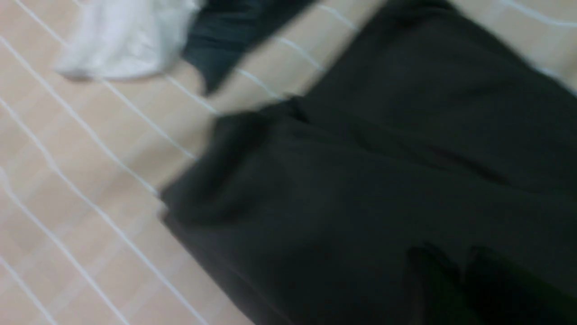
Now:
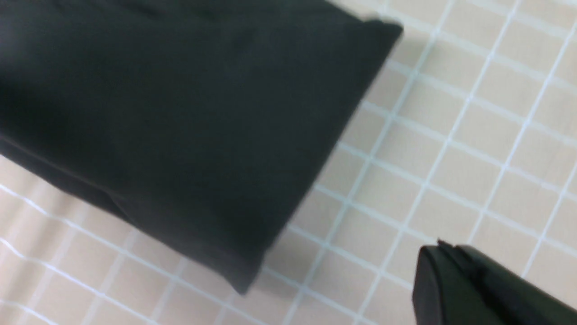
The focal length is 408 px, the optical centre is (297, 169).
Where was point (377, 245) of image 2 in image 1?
out of view
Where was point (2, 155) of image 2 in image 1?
[239, 314]
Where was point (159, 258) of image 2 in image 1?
out of view
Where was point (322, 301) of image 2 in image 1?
out of view
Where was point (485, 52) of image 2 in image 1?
out of view
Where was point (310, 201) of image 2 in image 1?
out of view
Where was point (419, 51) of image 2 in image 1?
out of view
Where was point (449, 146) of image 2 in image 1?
out of view
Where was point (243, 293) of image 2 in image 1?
out of view
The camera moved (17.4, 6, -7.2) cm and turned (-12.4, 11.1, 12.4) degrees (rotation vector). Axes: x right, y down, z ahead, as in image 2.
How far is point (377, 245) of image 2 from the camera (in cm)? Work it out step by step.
Same point in image 1: out of view, so can't triangulate
Depth by eye ≈ 31.4 cm
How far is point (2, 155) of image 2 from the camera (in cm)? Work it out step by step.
Same point in image 1: (239, 314)
Lens distortion: small
Without the rotation = (239, 314) rotated by (12.4, -11.1, -12.4) degrees = (184, 242)
Shift in x = 184 - 2 = 182 px
Pixels from centre = 184 - 297 = -113 px
Depth = (focal length × move right - pixels from centre × move ahead) / shift = (408 × 17.4 - (-113) × (-7.2)) / 182 = (7099.2 - 813.6) / 182 = 6285.6 / 182 = 34.5 cm
